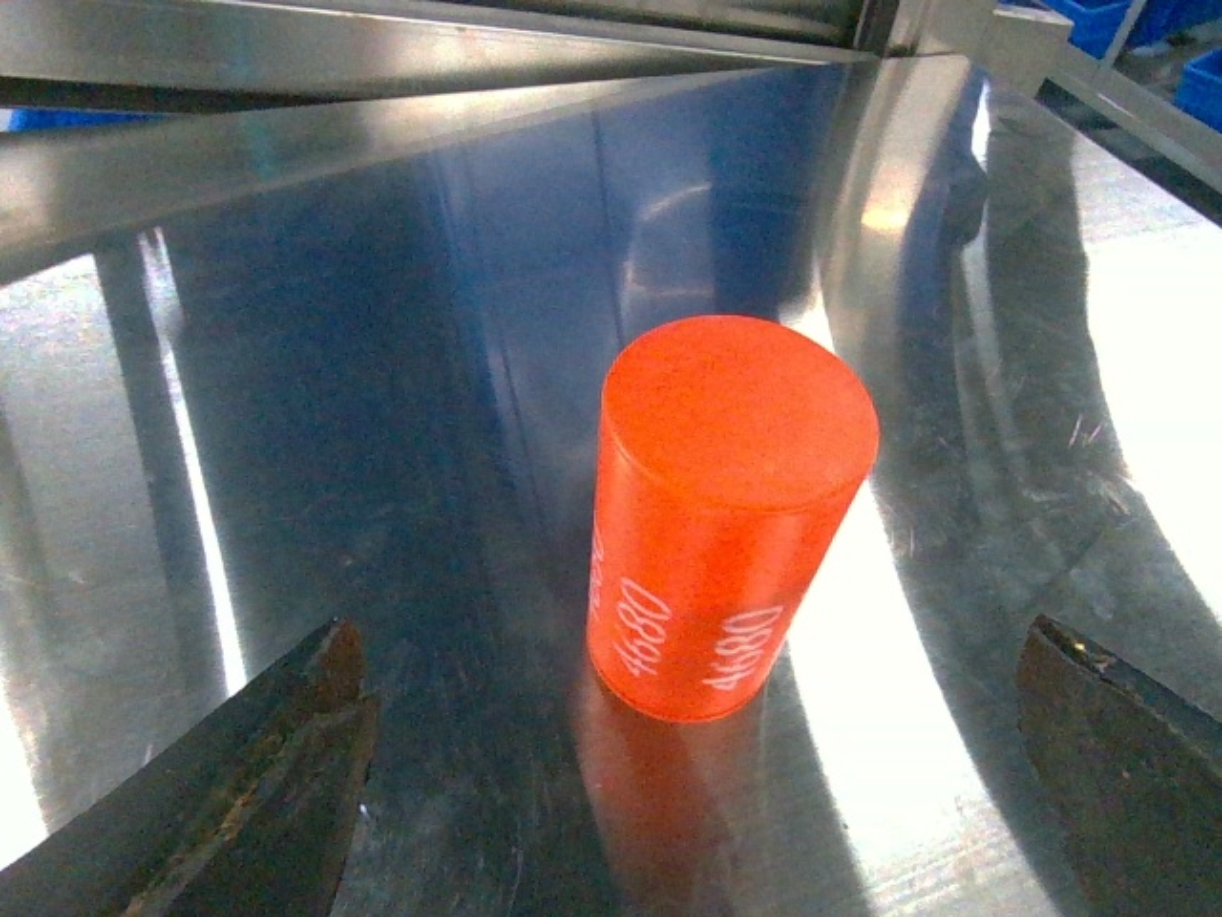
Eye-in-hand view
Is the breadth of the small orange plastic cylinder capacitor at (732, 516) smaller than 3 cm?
No.
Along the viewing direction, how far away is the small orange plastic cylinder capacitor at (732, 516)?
About 4.8 in from the camera.
